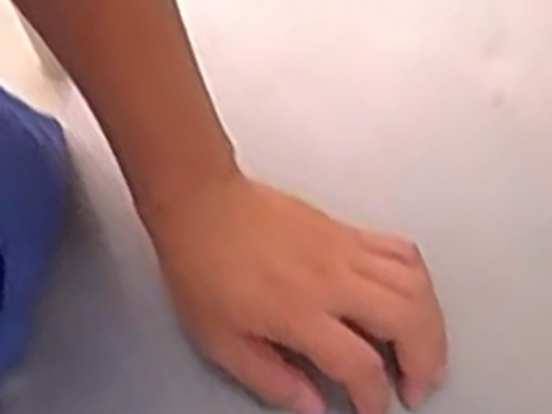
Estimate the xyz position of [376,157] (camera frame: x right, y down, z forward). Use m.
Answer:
(0.059, -0.029, 0.702)

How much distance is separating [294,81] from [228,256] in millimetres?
176

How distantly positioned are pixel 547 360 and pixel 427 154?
0.141m

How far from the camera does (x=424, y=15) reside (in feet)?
2.333

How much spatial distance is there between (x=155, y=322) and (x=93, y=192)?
8.7 centimetres

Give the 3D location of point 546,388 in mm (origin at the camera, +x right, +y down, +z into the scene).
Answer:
(144, 97, 628)

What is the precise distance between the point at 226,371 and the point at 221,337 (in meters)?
0.026

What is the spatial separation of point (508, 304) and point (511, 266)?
0.022m

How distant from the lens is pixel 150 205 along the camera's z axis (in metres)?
0.607

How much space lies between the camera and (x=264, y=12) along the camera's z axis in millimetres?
738

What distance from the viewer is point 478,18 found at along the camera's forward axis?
0.700 metres

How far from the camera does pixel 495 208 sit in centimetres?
67.2

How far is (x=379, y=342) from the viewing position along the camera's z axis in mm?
589

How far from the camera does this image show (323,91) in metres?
0.720

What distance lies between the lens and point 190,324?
62.4cm

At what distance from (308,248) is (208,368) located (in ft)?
0.292

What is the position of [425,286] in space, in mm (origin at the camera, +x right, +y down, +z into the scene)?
(76, 40, 602)

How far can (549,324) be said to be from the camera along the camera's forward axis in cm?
64.2
